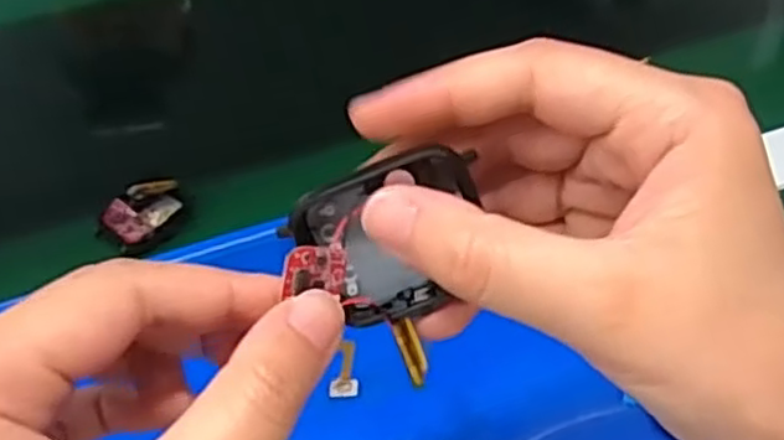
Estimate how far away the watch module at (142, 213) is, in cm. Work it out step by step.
Endpoints: (100, 214), (183, 213)
Actual size ≈ 4.4 cm
Size in pixels = √((183 - 100)² + (214 - 213)²) = 83 px
Focal length ≈ 840 px
Depth = focal length × actual size / size in pixels = 840 × 4.4 / 83 = 44.5 cm
